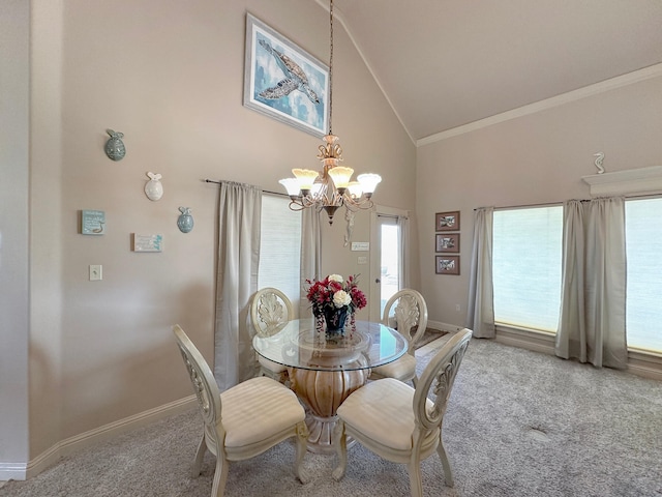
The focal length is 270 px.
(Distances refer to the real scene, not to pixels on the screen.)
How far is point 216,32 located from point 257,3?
688 mm

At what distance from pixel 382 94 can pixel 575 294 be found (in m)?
4.08

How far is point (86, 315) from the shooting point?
1.94 m

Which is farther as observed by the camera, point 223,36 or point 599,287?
point 599,287

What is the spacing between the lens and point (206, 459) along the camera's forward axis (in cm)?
182

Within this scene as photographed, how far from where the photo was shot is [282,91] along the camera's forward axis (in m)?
3.11

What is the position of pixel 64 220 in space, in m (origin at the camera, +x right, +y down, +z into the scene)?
(-1.82, -0.19, 1.84)

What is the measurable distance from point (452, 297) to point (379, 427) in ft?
12.4

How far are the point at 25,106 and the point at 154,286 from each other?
4.57ft

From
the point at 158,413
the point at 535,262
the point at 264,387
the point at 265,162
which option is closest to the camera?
the point at 264,387

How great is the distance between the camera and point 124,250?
2098mm

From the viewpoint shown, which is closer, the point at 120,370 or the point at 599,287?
the point at 120,370

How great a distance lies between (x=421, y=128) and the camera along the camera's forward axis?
196 inches

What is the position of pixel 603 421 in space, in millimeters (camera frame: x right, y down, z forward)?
(2294, 1458, 2268)

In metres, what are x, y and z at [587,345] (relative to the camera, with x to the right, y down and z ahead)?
(3.25, 1.23, 3.42)

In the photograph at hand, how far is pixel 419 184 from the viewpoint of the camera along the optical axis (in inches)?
206

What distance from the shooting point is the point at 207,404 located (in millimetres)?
1442

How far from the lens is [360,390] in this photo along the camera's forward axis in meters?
1.80

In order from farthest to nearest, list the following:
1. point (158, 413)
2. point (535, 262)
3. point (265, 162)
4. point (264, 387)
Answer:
point (535, 262) > point (265, 162) > point (158, 413) > point (264, 387)

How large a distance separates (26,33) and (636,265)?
5.95 m

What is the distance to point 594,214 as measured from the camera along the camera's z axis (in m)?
3.38

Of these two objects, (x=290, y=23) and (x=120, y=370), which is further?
(x=290, y=23)

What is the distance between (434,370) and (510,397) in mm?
2017
